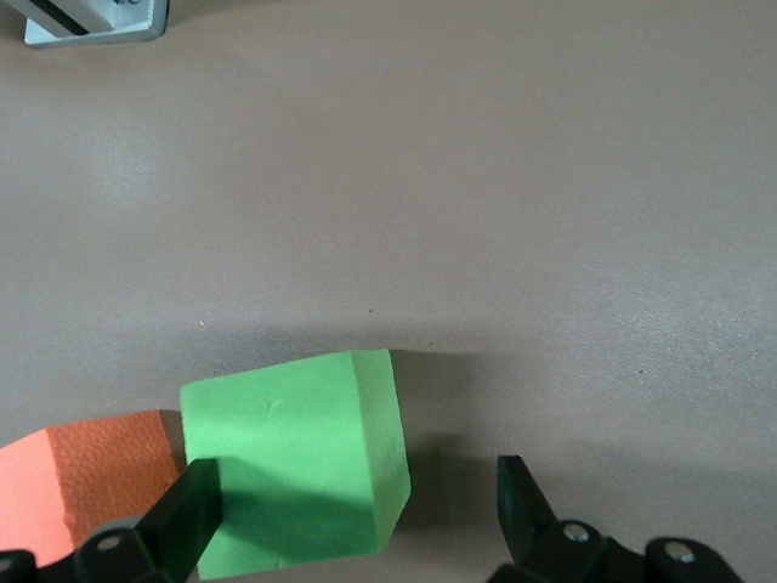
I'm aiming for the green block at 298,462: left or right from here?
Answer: Left
